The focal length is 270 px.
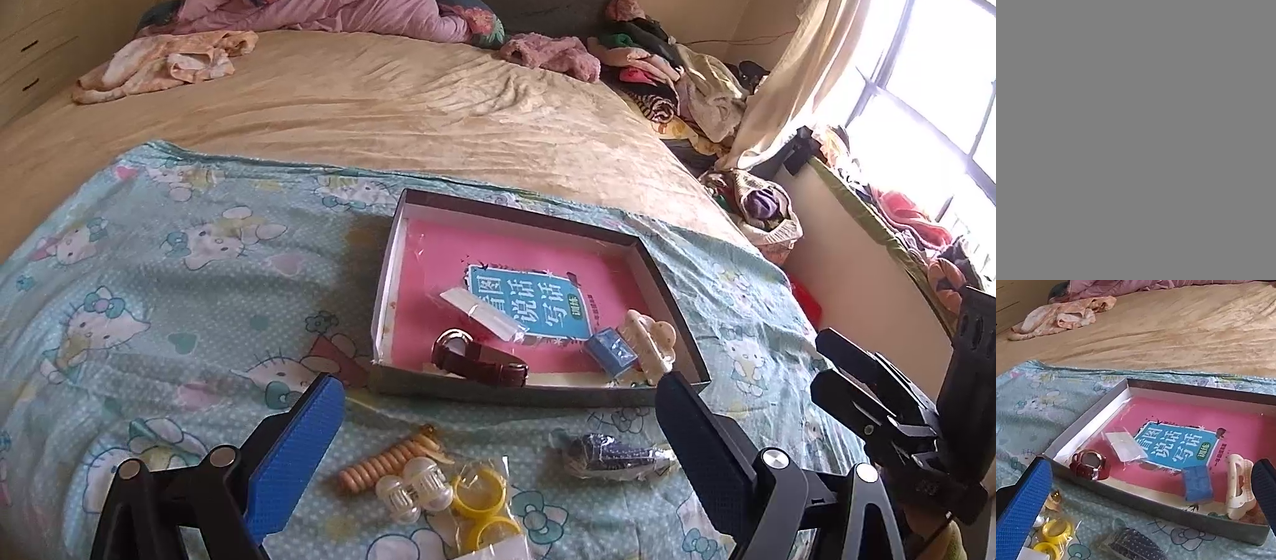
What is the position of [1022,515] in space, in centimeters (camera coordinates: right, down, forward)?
(-4.3, 3.7, 9.0)

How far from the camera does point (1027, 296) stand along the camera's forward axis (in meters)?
2.346

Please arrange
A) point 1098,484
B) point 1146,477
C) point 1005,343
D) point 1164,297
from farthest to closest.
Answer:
point 1164,297, point 1005,343, point 1146,477, point 1098,484

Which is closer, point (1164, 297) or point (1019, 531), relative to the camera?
point (1019, 531)

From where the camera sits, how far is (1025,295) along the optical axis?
7.621ft

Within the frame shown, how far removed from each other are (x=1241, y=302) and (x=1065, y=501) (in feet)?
3.193

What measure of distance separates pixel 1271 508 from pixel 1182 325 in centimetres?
79.8

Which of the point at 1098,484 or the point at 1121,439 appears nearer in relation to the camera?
the point at 1098,484

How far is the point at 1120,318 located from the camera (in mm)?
1028

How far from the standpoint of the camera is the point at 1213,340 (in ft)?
2.185

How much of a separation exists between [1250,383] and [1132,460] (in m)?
0.276

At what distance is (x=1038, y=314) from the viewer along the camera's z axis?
1146mm

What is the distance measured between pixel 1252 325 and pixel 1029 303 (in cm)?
239.7

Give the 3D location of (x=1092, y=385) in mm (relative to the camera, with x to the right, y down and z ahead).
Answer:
(-95, -75, 577)

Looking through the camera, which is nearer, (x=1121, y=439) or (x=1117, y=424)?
(x=1121, y=439)

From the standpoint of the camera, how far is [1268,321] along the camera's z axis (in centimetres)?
71.5

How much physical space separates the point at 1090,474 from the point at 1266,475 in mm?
230

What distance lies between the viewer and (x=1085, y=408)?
495mm

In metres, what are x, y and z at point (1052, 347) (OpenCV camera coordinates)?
(-0.298, -0.250, 0.887)

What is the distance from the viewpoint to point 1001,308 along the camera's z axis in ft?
6.993

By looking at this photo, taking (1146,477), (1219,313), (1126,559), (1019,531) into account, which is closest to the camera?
(1019,531)

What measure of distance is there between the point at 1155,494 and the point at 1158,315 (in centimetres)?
81.9

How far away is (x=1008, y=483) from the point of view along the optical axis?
0.366 m
